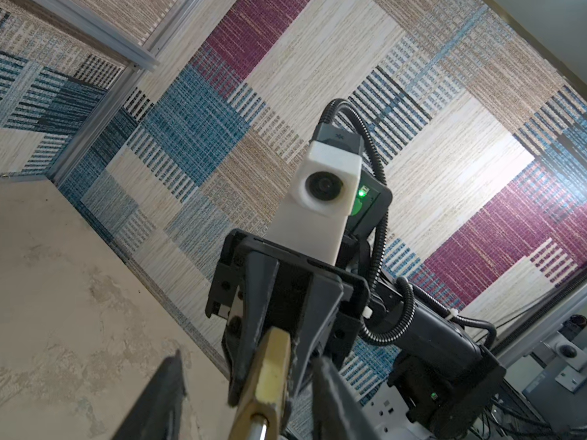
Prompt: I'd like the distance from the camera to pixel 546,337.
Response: The scene depth at pixel 546,337 is 813mm.

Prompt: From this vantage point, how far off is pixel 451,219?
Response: Pixel 451,219 appears at a camera distance of 778mm.

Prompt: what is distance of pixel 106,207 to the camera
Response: In camera coordinates, pixel 106,207 has a depth of 808mm.

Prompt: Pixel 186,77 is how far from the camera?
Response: The depth of pixel 186,77 is 744mm.

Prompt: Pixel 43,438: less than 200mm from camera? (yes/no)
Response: no

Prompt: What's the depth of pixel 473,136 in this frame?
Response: Looking through the camera, pixel 473,136 is about 743mm away.

